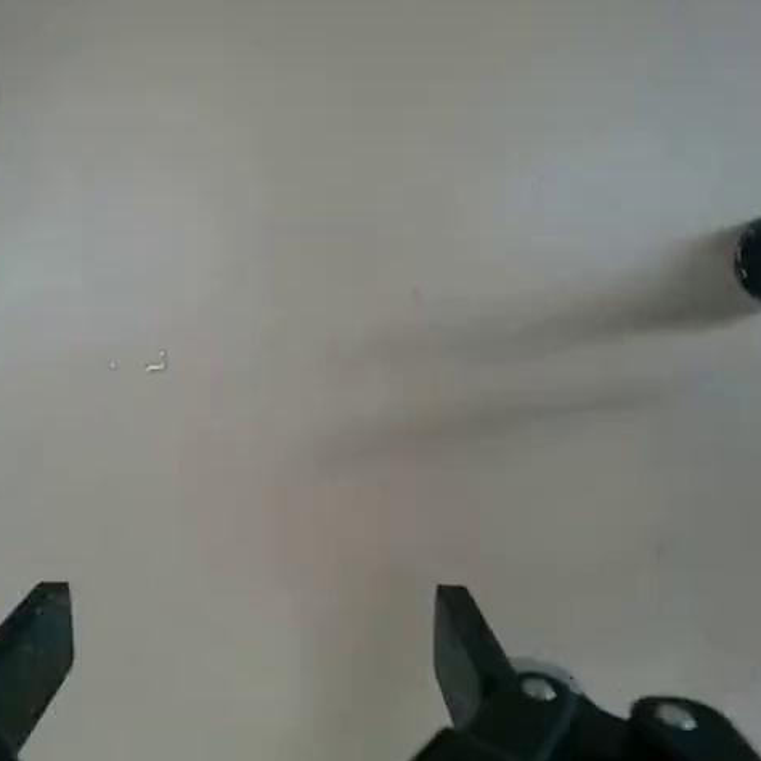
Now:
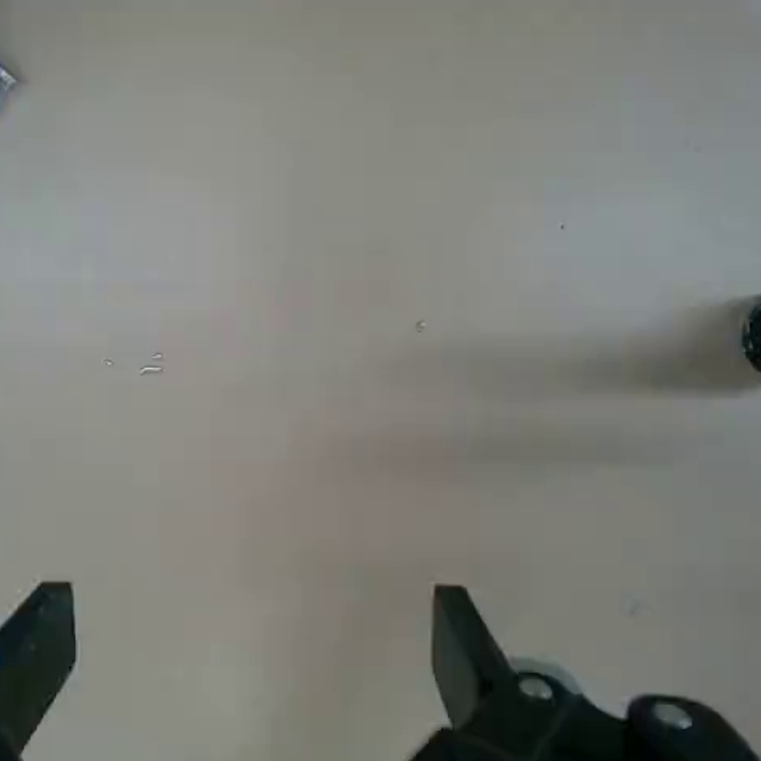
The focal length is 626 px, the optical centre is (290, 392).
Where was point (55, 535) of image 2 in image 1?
[80, 543]
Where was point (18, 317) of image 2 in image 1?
[18, 331]
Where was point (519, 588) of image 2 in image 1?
[543, 540]
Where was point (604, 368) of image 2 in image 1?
[601, 313]
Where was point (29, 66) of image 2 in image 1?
[0, 80]
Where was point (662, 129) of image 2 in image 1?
[630, 70]
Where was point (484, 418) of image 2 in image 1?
[489, 376]
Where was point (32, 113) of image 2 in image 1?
[8, 126]
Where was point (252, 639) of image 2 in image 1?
[287, 623]
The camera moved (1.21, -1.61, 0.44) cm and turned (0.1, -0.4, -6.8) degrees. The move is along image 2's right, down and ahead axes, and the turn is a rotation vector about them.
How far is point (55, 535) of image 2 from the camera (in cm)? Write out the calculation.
Match in image 1: (80, 543)
Lens distortion: small
With the camera's turn undone = (80, 543) rotated by (-0.1, 0.4, 6.8) degrees = (68, 518)
Shift in y = 518 - 535 = -17 px
Pixels from centre = 518 - 392 = 126 px
Depth = (focal length · move down - pixels from centre · move ahead) / shift = (626 · (-1.61) - 126 · 0.44) / (-17) = (-1007.86 - 55.44) / (-17) = -1063.3 / (-17) = 62.5 cm
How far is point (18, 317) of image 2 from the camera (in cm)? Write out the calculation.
Match in image 1: (18, 331)
Lens distortion: small
With the camera's turn undone = (18, 331) rotated by (-0.1, 0.4, 6.8) degrees = (32, 301)
Shift in y = 301 - 317 = -16 px
Pixels from centre = 301 - 392 = -91 px
Depth = (focal length · move down - pixels from centre · move ahead) / shift = (626 · (-1.61) - (-91) · 0.44) / (-16) = (-1007.86 - (-40.04)) / (-16) = -967.82 / (-16) = 60.5 cm
